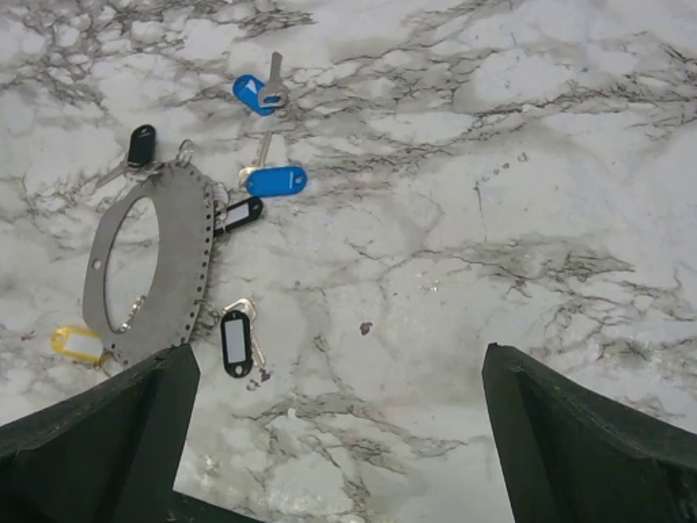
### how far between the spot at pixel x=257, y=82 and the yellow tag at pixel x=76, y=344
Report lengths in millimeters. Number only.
255

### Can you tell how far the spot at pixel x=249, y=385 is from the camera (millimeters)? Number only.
372

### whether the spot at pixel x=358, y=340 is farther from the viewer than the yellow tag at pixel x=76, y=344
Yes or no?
no

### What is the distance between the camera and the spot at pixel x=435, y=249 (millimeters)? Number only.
359

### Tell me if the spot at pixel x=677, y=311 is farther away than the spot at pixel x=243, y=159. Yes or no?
no

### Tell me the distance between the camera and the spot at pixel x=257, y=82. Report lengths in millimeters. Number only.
440

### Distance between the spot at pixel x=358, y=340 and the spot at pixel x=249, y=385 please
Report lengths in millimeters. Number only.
85

